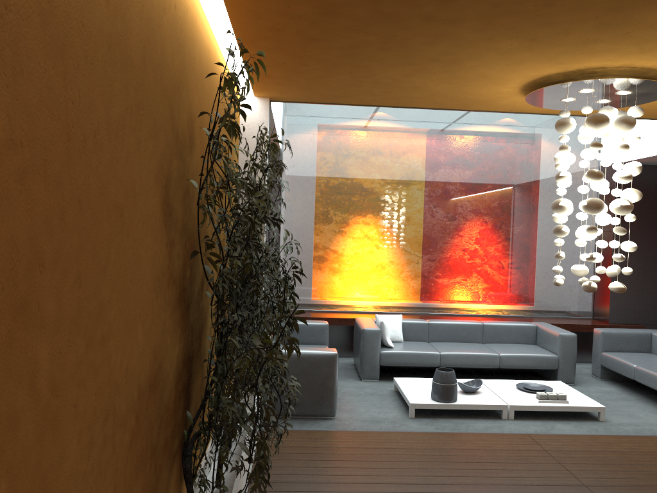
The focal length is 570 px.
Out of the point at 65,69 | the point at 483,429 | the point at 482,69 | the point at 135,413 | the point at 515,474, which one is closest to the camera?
the point at 65,69

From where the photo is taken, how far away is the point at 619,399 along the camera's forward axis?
664 centimetres

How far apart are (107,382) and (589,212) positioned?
11.4 ft

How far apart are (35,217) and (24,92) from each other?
0.82 feet

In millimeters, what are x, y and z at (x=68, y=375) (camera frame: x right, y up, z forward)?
(-629, -312, 1379)

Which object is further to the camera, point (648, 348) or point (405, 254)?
point (405, 254)

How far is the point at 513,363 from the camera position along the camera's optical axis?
23.4 ft

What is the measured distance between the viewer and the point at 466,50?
3.55 meters

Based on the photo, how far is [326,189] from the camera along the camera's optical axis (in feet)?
28.6

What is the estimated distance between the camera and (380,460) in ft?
15.1

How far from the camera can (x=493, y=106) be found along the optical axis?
16.5 ft

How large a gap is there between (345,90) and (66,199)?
3624 mm

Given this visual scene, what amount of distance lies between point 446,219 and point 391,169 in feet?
3.80

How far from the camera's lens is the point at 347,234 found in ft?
28.7

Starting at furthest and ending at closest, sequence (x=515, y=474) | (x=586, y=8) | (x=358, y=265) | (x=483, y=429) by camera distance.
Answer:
(x=358, y=265), (x=483, y=429), (x=515, y=474), (x=586, y=8)

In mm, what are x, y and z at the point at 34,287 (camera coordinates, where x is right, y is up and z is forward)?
(-610, -86, 1183)

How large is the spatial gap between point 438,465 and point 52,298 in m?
3.95

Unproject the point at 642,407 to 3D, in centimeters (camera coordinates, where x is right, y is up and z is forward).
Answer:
(351, -180, 636)

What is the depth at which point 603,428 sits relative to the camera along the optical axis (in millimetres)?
5601

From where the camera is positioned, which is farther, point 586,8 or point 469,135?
point 469,135

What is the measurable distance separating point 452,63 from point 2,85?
3.29m

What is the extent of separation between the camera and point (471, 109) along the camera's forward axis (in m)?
5.19

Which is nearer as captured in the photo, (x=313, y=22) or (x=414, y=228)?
(x=313, y=22)
